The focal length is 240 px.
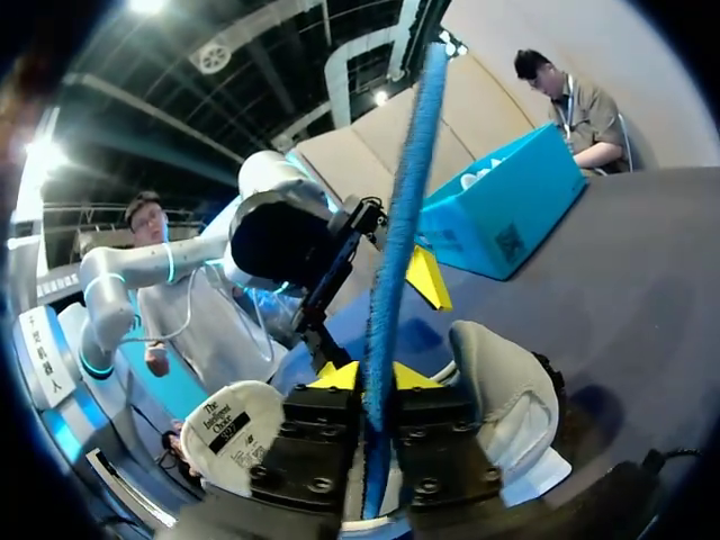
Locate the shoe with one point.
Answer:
(507, 394)

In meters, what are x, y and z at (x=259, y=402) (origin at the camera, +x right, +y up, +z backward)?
(-0.075, -0.081, -0.123)

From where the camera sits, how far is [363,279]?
2036mm

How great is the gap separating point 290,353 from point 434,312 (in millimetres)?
674

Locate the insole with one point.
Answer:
(399,203)

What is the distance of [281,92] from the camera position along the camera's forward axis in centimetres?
363.3

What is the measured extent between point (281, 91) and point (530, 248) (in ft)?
18.269

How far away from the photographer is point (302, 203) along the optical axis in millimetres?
182

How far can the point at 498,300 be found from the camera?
0.286 m

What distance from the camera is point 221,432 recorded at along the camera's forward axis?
97 mm

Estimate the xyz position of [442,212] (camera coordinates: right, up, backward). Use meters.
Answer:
(0.102, 0.098, -0.344)

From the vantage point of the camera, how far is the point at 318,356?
7.17 inches

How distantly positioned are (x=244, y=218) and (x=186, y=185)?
20.106ft

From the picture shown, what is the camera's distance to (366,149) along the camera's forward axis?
206.6 centimetres

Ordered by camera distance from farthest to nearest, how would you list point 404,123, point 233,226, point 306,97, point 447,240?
point 306,97 > point 404,123 > point 447,240 > point 233,226

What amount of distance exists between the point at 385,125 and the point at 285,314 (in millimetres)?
2105

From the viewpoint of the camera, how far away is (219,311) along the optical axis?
72.1 cm

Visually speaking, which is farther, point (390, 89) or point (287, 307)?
point (390, 89)
